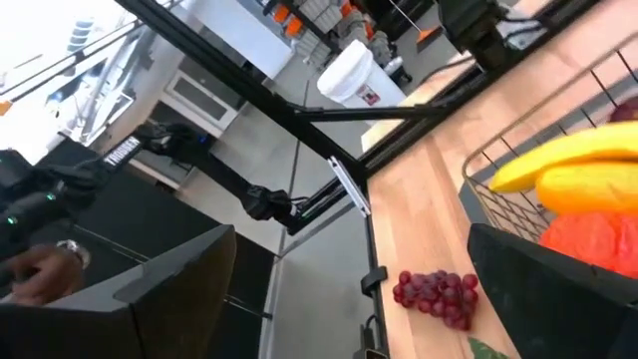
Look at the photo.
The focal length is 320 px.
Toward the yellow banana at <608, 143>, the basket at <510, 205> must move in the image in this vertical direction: up.
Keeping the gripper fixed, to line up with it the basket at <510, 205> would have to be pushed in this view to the left.
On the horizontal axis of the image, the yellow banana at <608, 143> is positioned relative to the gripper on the right.
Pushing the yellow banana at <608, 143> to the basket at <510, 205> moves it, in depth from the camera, farther
